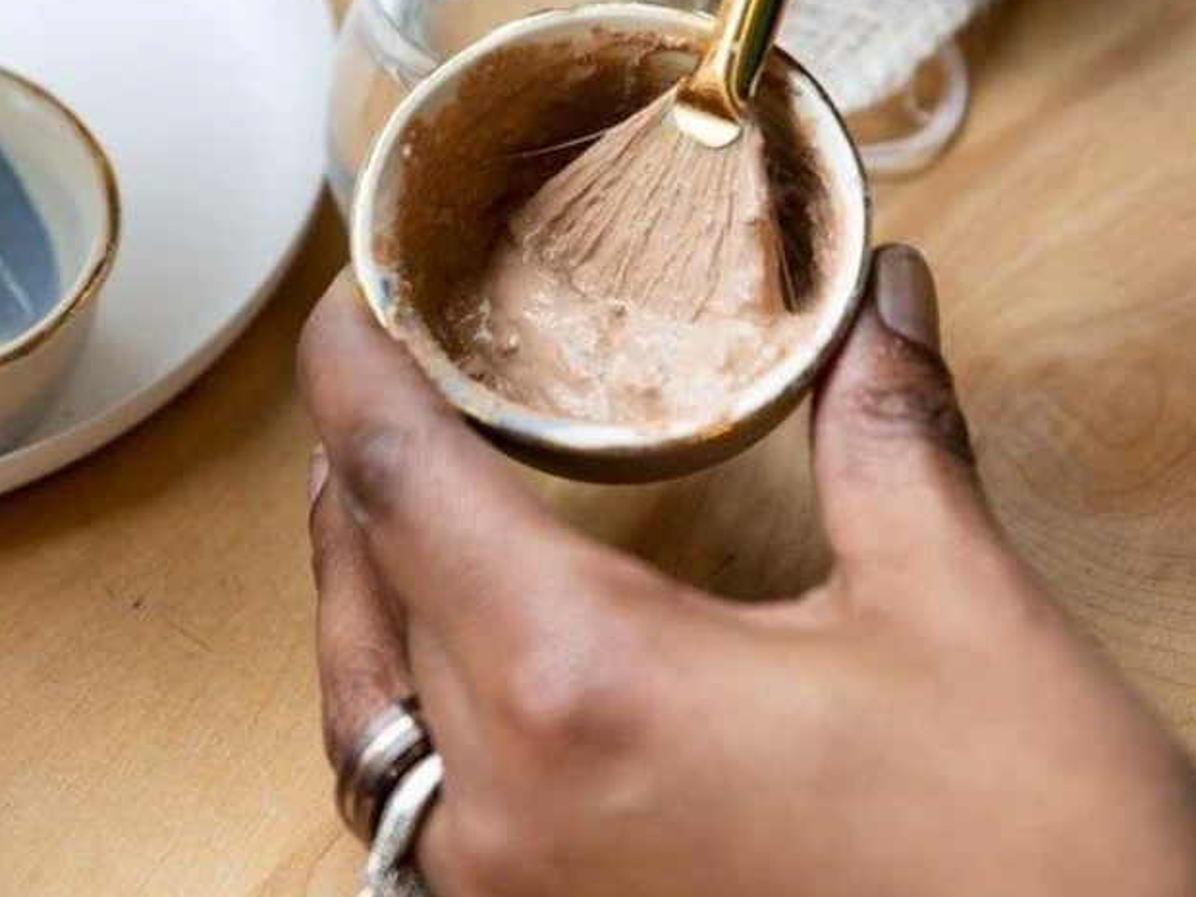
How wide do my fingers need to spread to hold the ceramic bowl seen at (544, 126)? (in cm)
~7.1 cm
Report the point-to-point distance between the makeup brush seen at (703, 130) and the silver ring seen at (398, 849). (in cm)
~11.0 cm
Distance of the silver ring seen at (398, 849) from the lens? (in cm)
~47.1 cm
